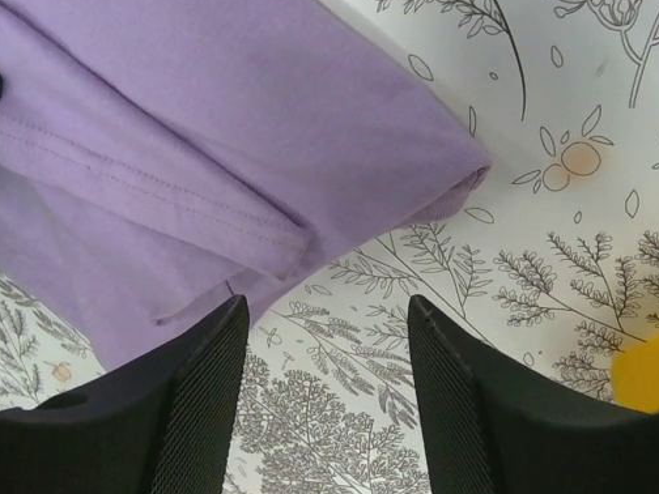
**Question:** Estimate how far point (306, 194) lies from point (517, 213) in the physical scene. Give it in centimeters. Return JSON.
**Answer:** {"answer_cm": 7.7}

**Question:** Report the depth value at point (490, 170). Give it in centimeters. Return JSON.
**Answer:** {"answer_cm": 18.3}

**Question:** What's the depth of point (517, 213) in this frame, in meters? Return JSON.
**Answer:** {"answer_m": 0.188}

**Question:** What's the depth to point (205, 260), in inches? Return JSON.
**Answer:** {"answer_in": 7.8}

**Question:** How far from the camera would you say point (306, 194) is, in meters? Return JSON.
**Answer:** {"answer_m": 0.185}

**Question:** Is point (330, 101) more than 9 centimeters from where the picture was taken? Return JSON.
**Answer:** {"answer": true}

